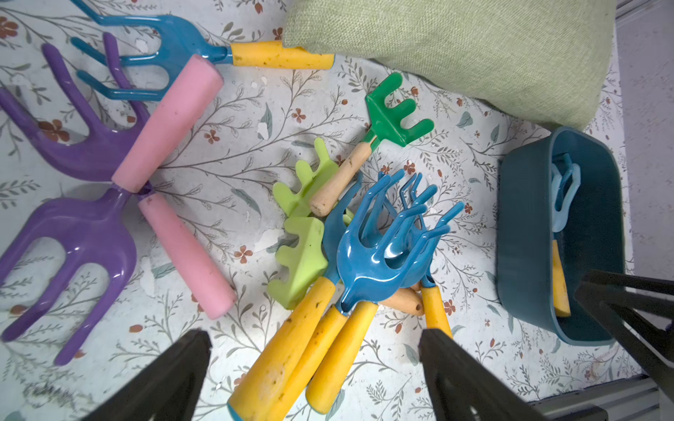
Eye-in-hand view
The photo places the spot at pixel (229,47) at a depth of 20.8 centimetres.
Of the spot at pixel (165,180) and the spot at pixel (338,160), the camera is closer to the spot at pixel (165,180).
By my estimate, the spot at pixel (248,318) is 20.9 centimetres from the camera.
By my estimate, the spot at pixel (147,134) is 15.9 centimetres from the camera.
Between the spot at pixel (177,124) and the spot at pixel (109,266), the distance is 10.5 centimetres.
